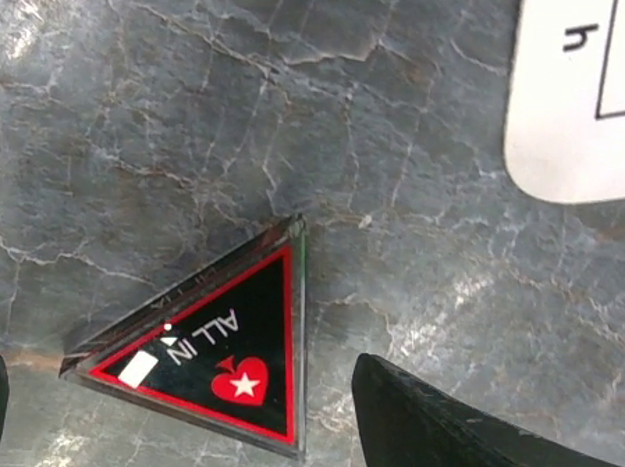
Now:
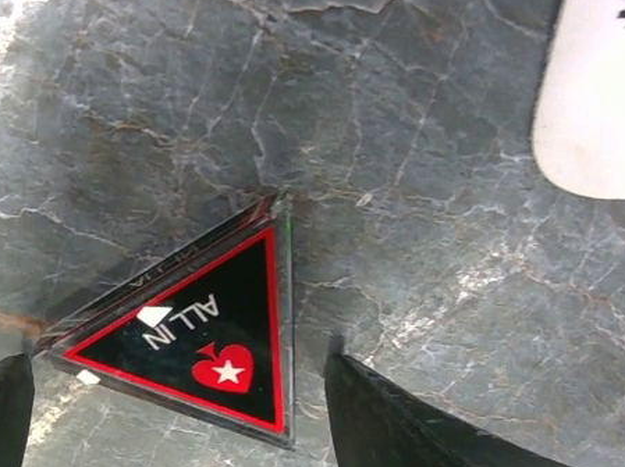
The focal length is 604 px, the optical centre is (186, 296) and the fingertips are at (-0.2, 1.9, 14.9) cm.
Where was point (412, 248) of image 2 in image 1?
[411, 261]
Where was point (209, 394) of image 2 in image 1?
[226, 407]
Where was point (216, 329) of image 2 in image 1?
[236, 343]
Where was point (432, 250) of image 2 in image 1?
[428, 262]
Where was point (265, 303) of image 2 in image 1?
[281, 317]
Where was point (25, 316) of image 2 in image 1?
[61, 356]
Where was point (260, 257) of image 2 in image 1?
[277, 276]
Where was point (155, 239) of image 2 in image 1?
[180, 273]
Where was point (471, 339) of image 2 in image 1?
[470, 341]
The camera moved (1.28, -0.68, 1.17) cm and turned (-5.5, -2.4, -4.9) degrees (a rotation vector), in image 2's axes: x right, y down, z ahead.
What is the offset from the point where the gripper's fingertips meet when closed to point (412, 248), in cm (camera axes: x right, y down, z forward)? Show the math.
In image 1: (411, 261)
Lens distortion: small
Without the rotation = (411, 261) rotated by (5.5, 2.4, 4.9) degrees = (447, 222)
Disparity in x = 447 - 412 = 35 px
Pixels from centre = 447 - 186 = 261 px
Depth = (focal length · move right - pixels from centre · move ahead) / disparity = (604 · 1.28 - 261 · 1.17) / 35 = (773.12 - 305.37) / 35 = 467.75 / 35 = 13.4 cm
Right of the camera = (x - centre x) · depth / focal length = (412 - 186) · 13.4 / 604 = 5.0 cm
Down from the camera = (y - centre y) · depth / focal length = (248 - 296) · 13.4 / 604 = -1.1 cm
From the fingertips = (right, down, depth) - fingertips = (5.0, -1.1, 13.4) - (-0.2, 1.9, 14.9) = (5.2, -3.0, -1.5) cm
Is that point where the fingertips would close? no
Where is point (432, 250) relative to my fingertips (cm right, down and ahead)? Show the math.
In image 1: (428, 262)
Lens distortion: small
Without the rotation = (428, 262) rotated by (5.5, 2.4, 4.9) degrees = (465, 225)
Disparity in x = 465 - 432 = 33 px
Pixels from centre = 465 - 186 = 279 px
Depth = (focal length · move right - pixels from centre · move ahead) / disparity = (604 · 1.28 - 279 · 1.17) / 33 = (773.12 - 326.43) / 33 = 446.69 / 33 = 13.5 cm
Right of the camera = (x - centre x) · depth / focal length = (432 - 186) · 13.5 / 604 = 5.5 cm
Down from the camera = (y - centre y) · depth / focal length = (250 - 296) · 13.5 / 604 = -1.0 cm
From the fingertips = (right, down, depth) - fingertips = (5.5, -1.0, 13.5) - (-0.2, 1.9, 14.9) = (5.7, -2.9, -1.4) cm
Is that point where the fingertips would close? no
